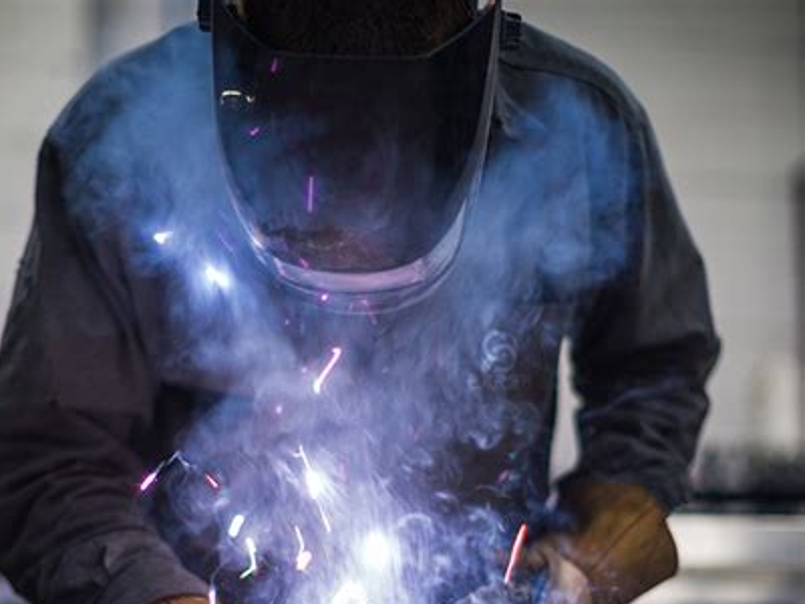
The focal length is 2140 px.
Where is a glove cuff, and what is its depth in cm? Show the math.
Location: (614, 540)
Endpoints: (578, 478), (645, 592)
Span in the image = sqrt((645 - 578)^2 + (592 - 478)^2) = 132 px
Physical span: about 11.1 cm
Distance from the camera = focal length * physical span / span in the image = 2140 * 11.1 / 132 = 180.0 cm
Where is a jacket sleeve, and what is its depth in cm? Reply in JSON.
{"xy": [73, 435], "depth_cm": 171.4}
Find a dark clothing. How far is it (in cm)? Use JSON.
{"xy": [246, 347], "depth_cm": 173.3}
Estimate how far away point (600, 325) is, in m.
1.86
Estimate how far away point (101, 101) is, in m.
1.76
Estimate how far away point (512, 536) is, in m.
1.78
